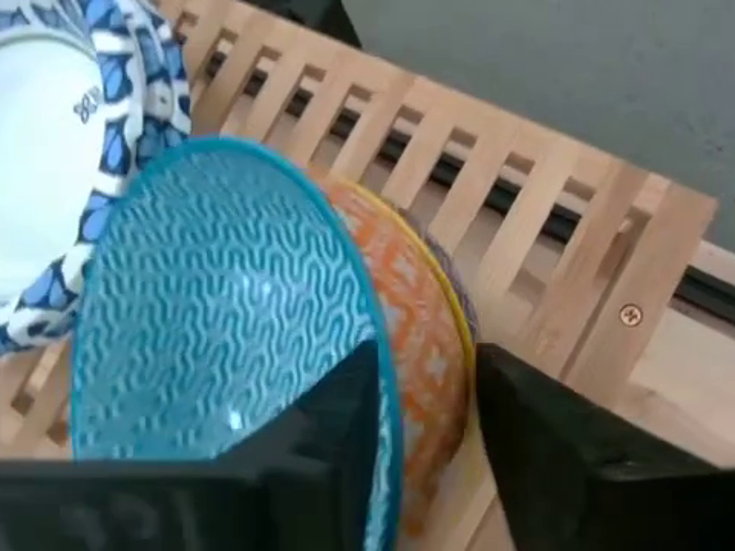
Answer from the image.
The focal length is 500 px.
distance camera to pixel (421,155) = 211 mm
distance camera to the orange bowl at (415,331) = 102 mm
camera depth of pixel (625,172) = 190 mm
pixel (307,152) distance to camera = 226 mm
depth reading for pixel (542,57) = 1254 mm
